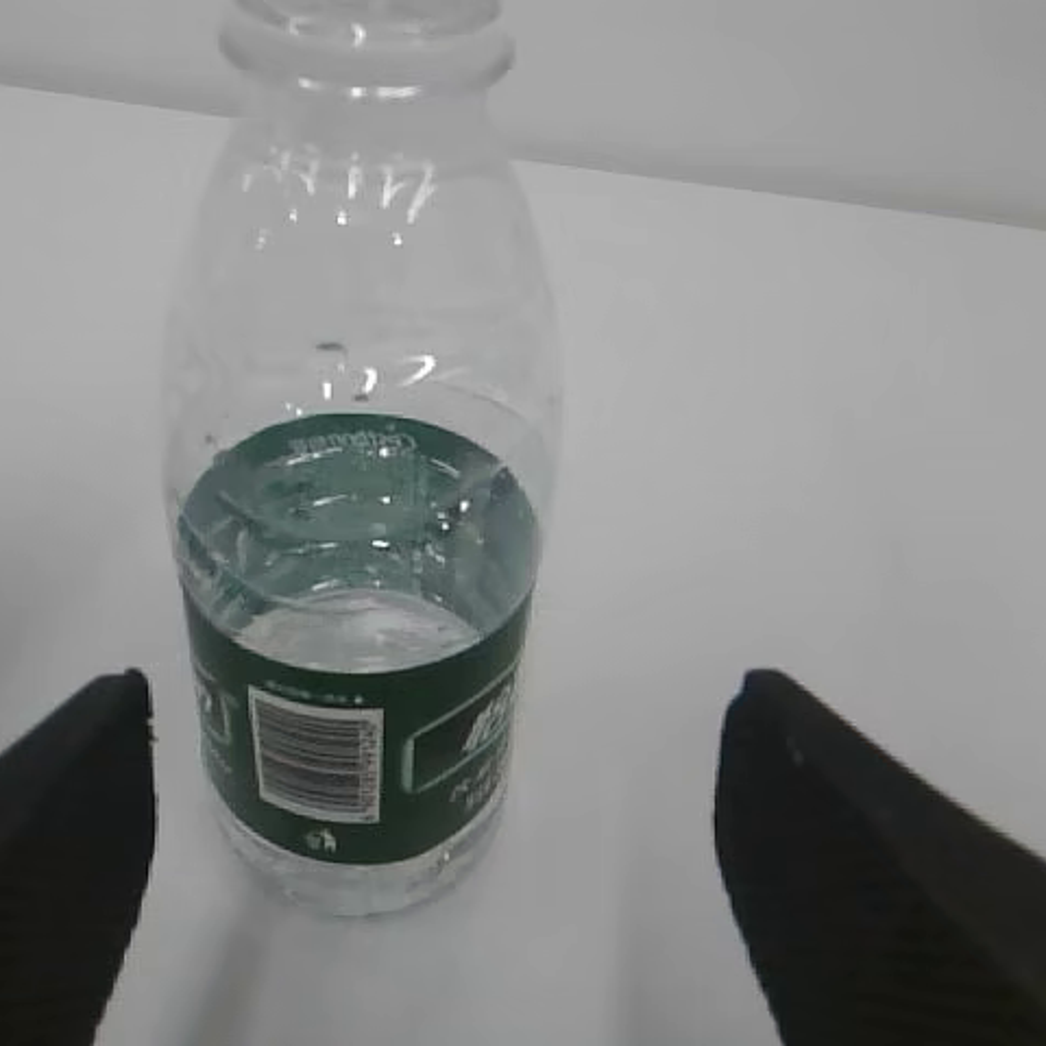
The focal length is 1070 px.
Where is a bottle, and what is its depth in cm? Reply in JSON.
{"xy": [362, 375], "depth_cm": 33.2}
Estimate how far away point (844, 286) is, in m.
0.39
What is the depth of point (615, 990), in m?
0.19
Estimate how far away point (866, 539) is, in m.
0.29
